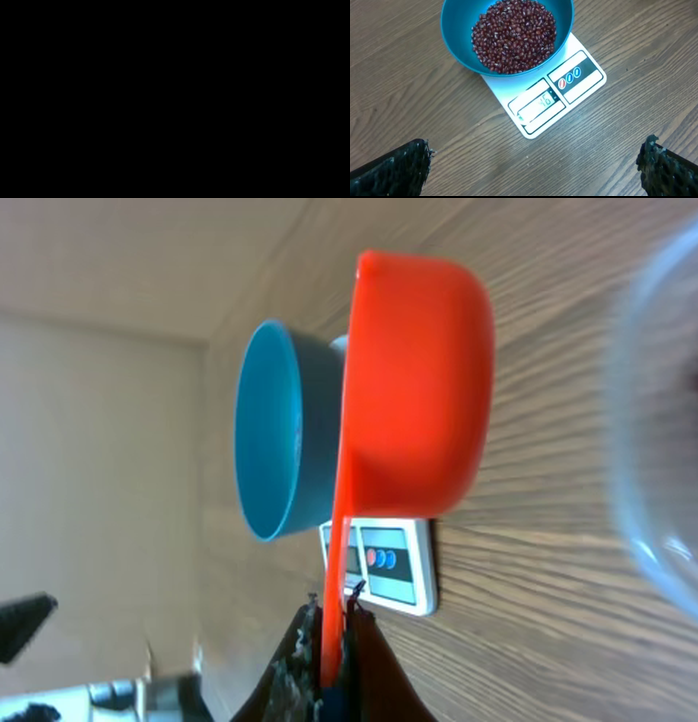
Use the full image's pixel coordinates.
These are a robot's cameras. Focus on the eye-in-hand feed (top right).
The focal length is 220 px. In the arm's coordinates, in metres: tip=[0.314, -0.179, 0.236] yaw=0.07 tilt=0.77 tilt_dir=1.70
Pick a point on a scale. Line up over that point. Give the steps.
Scale: pixel (576, 78)
Spot straight below the gripper: (545, 147)
Gap right in the picture ≈ 0.046 m
Gap up in the picture ≈ 0.100 m
Picture right, in the arm's axes = (cos(yaw), sin(yaw)) = (cos(0.07), sin(0.07)) = (0.998, 0.070)
Picture up, in the arm's axes = (-sin(yaw), cos(yaw)) = (-0.070, 0.998)
Move = gap right · picture right + gap up · picture up = 0.046 · (0.998, 0.070) + 0.100 · (-0.070, 0.998) = (0.039, 0.103) m
Target = tip + move = (0.314, -0.179) + (0.039, 0.103) = (0.353, -0.076) m
Length of the move = √(0.039² + 0.103²) = 0.110 m
Already lined up (within 0.02 m)? 0.110 ≥ 0.02, so no
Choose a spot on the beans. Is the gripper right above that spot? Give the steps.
Beans: pixel (514, 33)
Spot straight below the gripper: (545, 147)
Gap right in the picture ≈ -0.043 m
Gap up in the picture ≈ 0.153 m
Picture right, in the arm's axes = (cos(yaw), sin(yaw)) = (cos(0.07), sin(0.07)) = (0.998, 0.070)
Picture up, in the arm's axes = (-sin(yaw), cos(yaw)) = (-0.070, 0.998)
Move = gap right · picture right + gap up · picture up = -0.043 · (0.998, 0.070) + 0.153 · (-0.070, 0.998) = (-0.054, 0.150) m
Target = tip + move = (0.314, -0.179) + (-0.054, 0.150) = (0.260, -0.029) m
Length of the move = √((-0.054)² + 0.150²) = 0.159 m
Lined up (within 0.02 m)? 0.159 ≥ 0.02, so no
